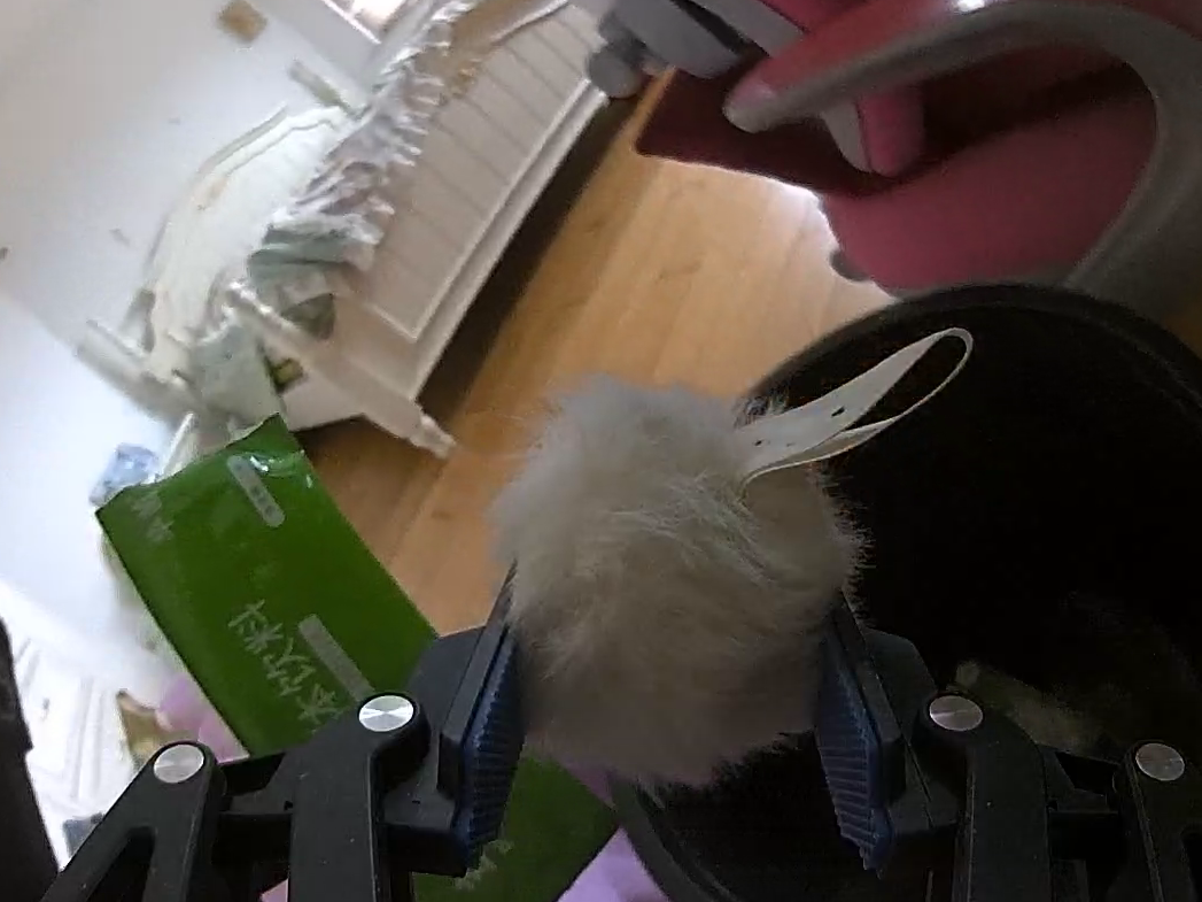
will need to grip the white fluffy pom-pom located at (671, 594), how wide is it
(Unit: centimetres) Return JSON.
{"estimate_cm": 4.9}
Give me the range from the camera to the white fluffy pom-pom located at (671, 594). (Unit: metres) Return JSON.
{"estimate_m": 0.095}
